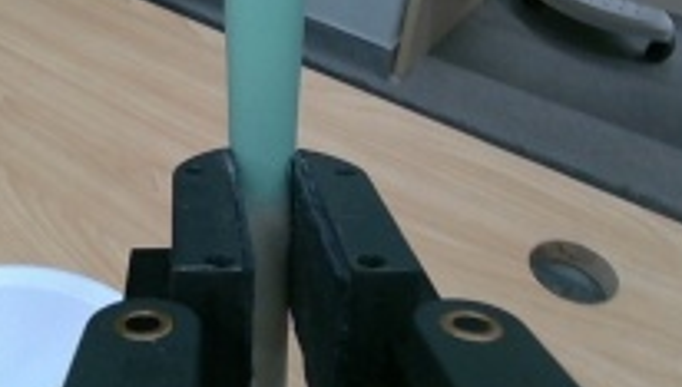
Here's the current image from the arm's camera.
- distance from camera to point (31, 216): 16.5 inches.
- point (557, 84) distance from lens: 67.1 inches.
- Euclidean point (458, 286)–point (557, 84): 53.9 inches.
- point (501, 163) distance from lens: 20.5 inches.
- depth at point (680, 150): 62.1 inches.
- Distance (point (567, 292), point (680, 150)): 49.8 inches.
